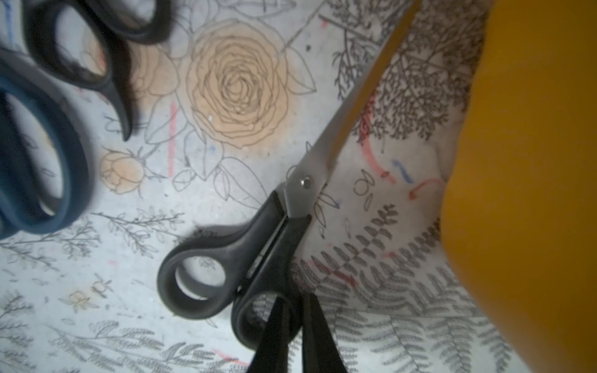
> If you stretched a string from the spot at pixel [393, 287] straight to the black scissors at [258, 239], how long would it be?
62 mm
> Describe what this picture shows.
Scissors and other items with looped handles lie on a white surface printed with flowers and ferns, beside a large yellow-orange object, with the dark tips of a gripper at the bottom edge.
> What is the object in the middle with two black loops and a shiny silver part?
A pair of scissors
> How far into the scene is the spot at pixel [103, 31], counting from the camera?
66 mm
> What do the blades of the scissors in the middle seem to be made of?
They seem to be made of metal.
> Tell me if the black scissors at [258, 239] is beyond 47 mm from the camera.
yes
